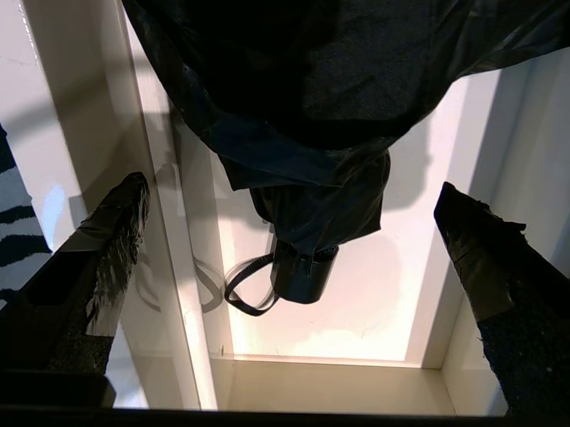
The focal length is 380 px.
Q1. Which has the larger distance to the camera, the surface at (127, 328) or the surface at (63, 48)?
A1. surface at (127, 328)

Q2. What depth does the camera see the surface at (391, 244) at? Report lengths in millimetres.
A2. 265

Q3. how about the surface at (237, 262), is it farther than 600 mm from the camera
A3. no

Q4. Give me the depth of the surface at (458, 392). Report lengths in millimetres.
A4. 293

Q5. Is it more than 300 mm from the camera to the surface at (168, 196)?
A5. no

